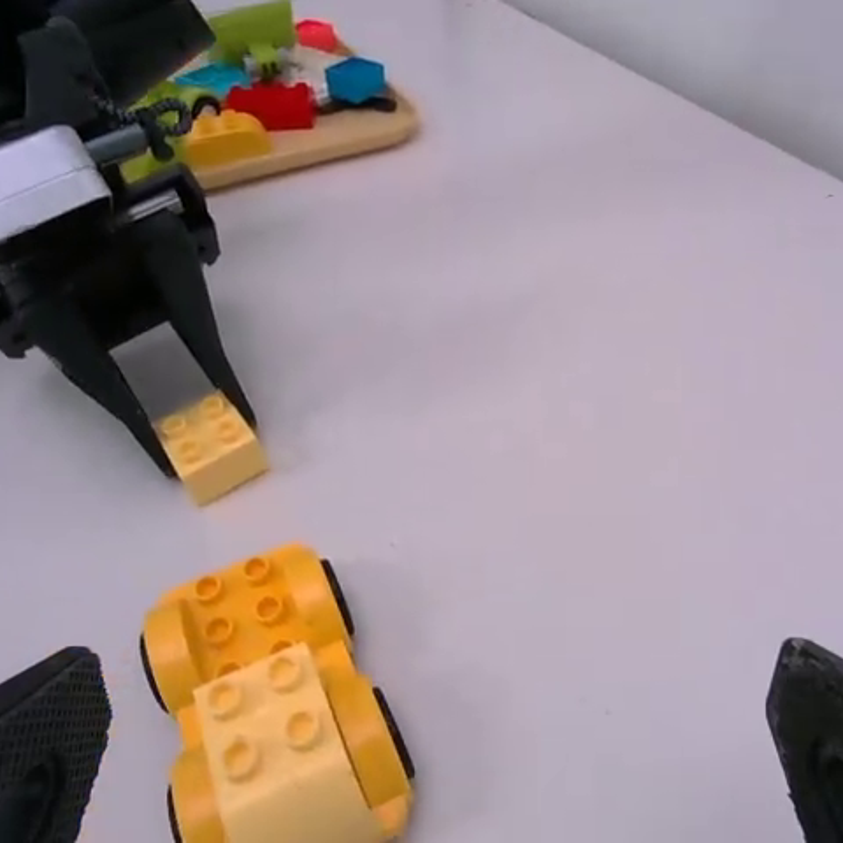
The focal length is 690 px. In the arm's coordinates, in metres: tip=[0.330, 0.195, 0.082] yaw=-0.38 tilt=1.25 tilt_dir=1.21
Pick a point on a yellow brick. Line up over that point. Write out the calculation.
Yellow brick: at (281, 773)
Going straight down, the gripper lands: below the image
Gap right in the image ≈ -0.041 m
Gap up in the image ≈ 0.016 m
Image right, in the arm's axes = (cos(yaw), sin(yaw)) = (cos(-0.38), sin(-0.38)) = (0.929, -0.371)
Image up, in the arm's axes = (-sin(yaw), cos(yaw)) = (0.371, 0.929)
Move = gap right × image right + gap up × image up = -0.041 × (0.929, -0.371) + 0.016 × (0.371, 0.929) = (-0.032, 0.030) m
Target = tip + move = (0.330, 0.195) + (-0.032, 0.030) = (0.298, 0.225) m
Distance to move = √((-0.032)² + 0.030²) = 0.044 m
Lined up to begin with (within 0.02 m)? 0.044 ≥ 0.02, so no
